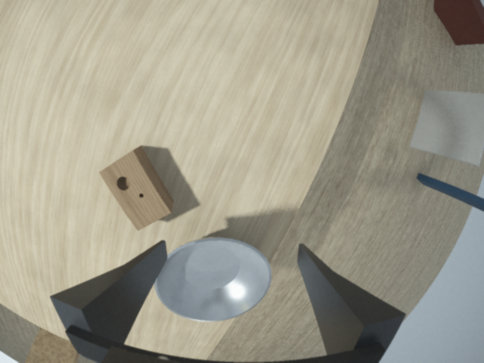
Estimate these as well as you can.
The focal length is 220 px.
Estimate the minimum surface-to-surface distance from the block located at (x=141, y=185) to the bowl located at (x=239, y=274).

3.2 cm

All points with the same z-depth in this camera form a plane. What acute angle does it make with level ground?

21 degrees

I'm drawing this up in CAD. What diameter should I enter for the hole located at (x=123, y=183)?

1.3 cm

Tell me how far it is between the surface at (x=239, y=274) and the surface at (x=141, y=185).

16.4 cm

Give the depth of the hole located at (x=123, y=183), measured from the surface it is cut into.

0.7 cm

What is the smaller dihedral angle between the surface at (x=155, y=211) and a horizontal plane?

0 degrees

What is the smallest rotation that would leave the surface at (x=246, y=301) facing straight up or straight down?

60 degrees

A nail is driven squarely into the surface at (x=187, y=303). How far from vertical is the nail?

53 degrees

